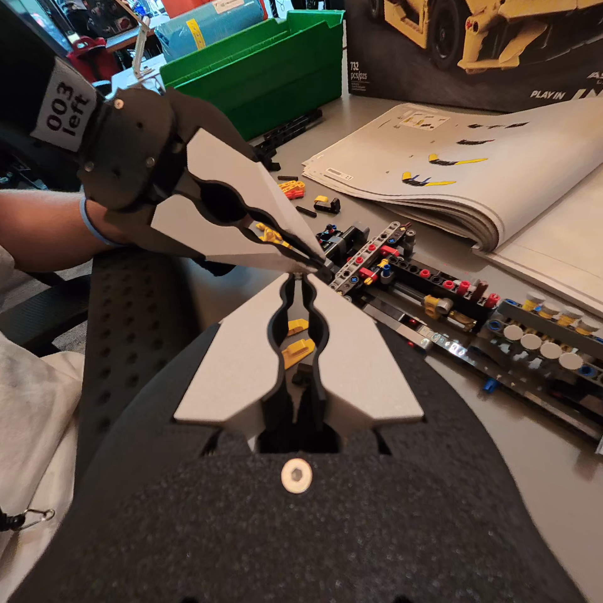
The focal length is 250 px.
Verify: pixel 416,67 has smaller depth from the camera than pixel 53,56.
Options: No | Yes
=> No
what depth is pixel 280,207 at
Options: 79 millimeters | 136 millimeters
=> 136 millimeters
Pixel 165,187 vs pixel 365,304: is the first one farther from the camera?
Options: No | Yes
=> No
So how far away from us is pixel 344,321 in this picture?
Options: 97 millimeters | 193 millimeters
=> 97 millimeters
pixel 507,290 further than 120 millimeters from cam
Options: No | Yes
=> Yes
How far does pixel 507,290 sit from pixel 165,187?
Options: 246 millimeters | 137 millimeters | 42 millimeters | 76 millimeters
=> 246 millimeters
Straight-line distance, pixel 280,207 to pixel 344,321?
Options: 76 millimeters | 132 millimeters
=> 76 millimeters
